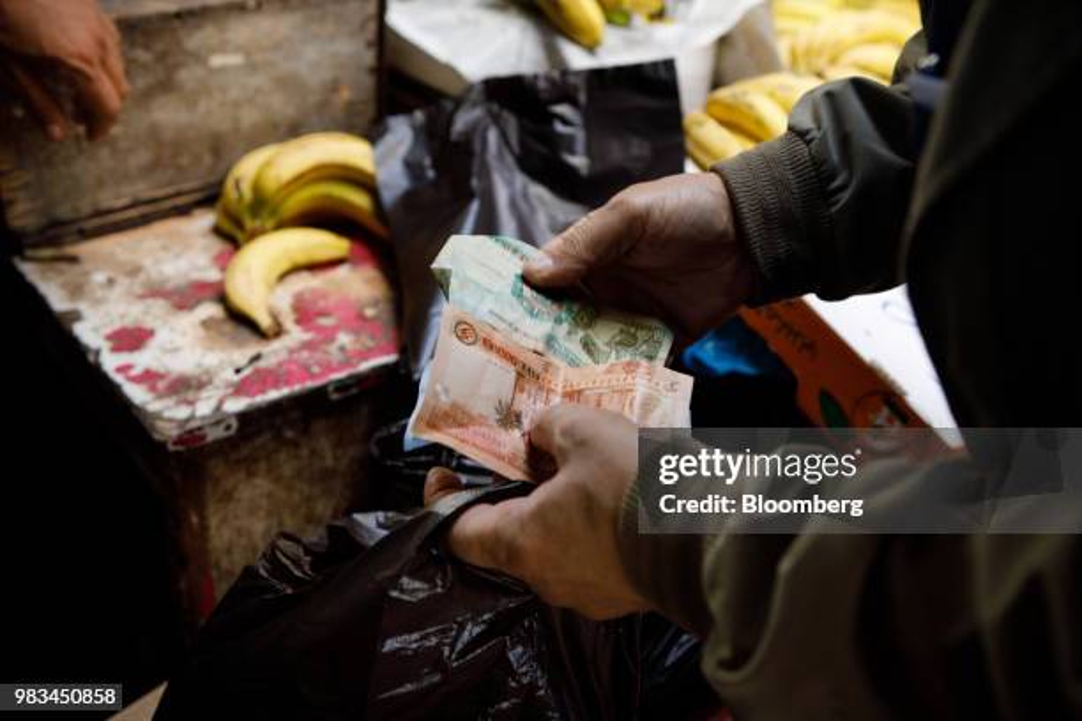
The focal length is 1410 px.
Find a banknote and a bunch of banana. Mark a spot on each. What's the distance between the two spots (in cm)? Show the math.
Banknote: at (527, 384), depth ≈ 70.0 cm
Bunch of banana: at (290, 211), depth ≈ 96.1 cm
Difference across the image ≈ 20.0 cm
Depth difference = 96.1 - 70.0 = 26.1 cm
Distance = √(difference across the image² + depth difference²) = √(20.0² + 26.1²) = 32.9 cm
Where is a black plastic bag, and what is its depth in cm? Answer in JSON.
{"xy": [517, 166], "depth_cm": 95.1}
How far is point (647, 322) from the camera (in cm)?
73.4
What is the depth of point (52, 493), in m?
1.065
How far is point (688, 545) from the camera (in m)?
0.550
